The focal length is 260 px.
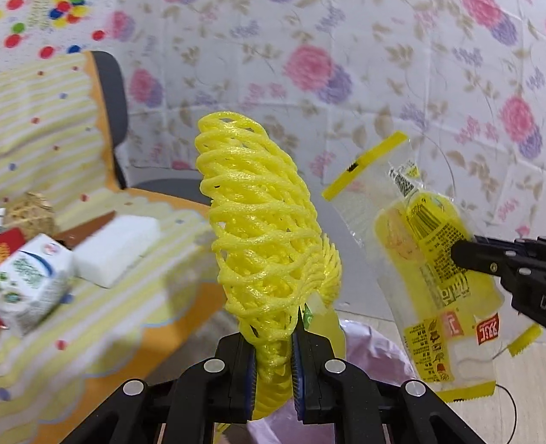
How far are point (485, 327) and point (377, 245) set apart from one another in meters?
0.112

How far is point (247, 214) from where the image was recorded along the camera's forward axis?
83mm

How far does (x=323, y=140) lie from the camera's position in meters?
0.569

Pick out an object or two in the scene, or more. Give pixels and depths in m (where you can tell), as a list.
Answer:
- yellow wrapper [428,266]: 0.169 m
- chair [112,91]: 0.443 m
- pink-lined bin [360,356]: 0.403 m
- yellow foam net [266,236]
- milk carton [29,277]

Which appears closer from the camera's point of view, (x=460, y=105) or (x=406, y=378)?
(x=406, y=378)

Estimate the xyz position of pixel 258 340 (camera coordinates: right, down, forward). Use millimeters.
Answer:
(-5, 42, 87)

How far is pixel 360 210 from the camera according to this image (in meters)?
0.215

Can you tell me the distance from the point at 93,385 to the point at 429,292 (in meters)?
0.285

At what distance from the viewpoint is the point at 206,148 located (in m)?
0.090

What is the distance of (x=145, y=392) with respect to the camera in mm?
58

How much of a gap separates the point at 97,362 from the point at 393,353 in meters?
0.407

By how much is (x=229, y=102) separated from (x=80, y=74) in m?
0.368

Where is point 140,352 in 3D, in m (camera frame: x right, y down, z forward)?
(-0.119, 0.113, 0.192)

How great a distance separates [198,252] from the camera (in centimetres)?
28.1

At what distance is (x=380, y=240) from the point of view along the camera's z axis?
20.4cm

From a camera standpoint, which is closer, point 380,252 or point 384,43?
point 380,252

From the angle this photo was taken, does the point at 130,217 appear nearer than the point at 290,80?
Yes

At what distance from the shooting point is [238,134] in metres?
0.088
